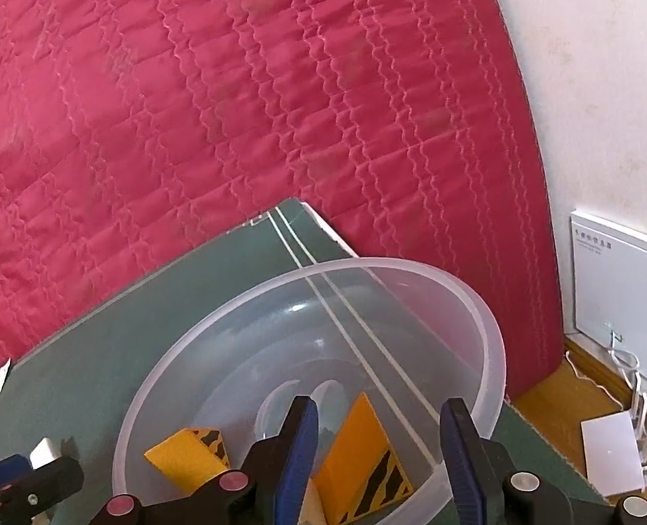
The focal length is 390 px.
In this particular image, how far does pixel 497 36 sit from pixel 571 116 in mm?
211

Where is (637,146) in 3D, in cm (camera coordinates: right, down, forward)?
(50.5, -21.4, 46.8)

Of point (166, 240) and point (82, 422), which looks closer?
point (82, 422)

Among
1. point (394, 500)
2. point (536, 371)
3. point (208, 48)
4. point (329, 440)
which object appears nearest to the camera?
point (394, 500)

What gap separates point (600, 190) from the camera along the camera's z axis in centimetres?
59.9

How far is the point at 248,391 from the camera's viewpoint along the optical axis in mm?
243

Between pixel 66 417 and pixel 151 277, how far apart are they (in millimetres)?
292

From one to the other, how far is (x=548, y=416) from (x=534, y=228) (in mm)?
500

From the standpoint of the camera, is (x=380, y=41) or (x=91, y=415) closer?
(x=91, y=415)

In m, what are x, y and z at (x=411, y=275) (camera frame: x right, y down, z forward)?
(0.055, 0.008, 0.240)

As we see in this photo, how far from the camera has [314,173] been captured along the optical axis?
0.629 m

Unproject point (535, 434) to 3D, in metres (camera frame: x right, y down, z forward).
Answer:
(0.093, 0.075, 0.142)

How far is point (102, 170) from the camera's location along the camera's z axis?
1.811 ft

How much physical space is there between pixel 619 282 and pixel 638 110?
36.2 cm

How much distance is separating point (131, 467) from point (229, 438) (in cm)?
6.4

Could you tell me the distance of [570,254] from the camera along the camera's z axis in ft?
2.488

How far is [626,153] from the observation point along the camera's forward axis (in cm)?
50.0

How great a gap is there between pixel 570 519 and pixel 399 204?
2.099 ft

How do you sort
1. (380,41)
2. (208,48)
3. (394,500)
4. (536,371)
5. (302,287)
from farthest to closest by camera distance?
(536,371) → (380,41) → (208,48) → (302,287) → (394,500)

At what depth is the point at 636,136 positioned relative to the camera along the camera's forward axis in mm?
461

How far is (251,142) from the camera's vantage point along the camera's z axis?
1.953 ft

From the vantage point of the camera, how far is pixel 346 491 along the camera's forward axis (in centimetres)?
13.7

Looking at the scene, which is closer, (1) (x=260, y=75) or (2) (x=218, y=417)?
(2) (x=218, y=417)
